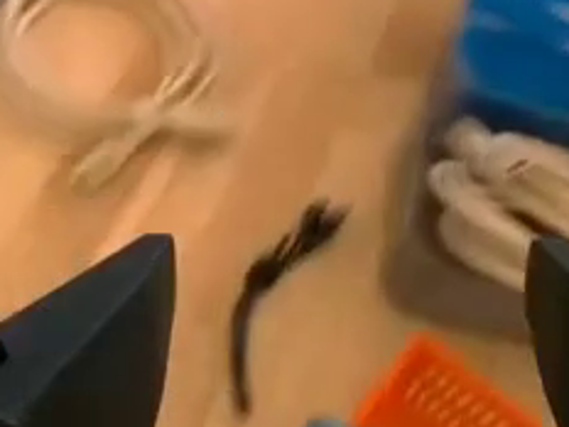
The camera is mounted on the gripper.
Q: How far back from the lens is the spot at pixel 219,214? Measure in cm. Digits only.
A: 47.7
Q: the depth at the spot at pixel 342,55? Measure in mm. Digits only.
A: 550
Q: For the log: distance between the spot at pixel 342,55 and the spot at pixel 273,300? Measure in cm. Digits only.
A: 18.9
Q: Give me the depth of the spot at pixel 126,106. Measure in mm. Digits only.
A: 469
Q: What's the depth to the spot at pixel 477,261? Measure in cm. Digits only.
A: 40.7
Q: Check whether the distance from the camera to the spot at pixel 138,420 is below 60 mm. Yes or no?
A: no
